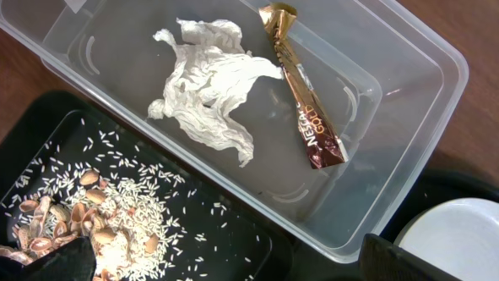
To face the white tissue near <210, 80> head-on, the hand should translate 1.7 cm left and 2.2 cm up.
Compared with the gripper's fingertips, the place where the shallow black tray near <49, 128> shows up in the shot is higher.
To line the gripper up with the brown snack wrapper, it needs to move 9.5 cm right.
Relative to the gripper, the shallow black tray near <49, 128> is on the left.
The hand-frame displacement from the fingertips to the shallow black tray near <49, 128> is 17.7 cm left, 2.3 cm down and 17.9 cm forward.
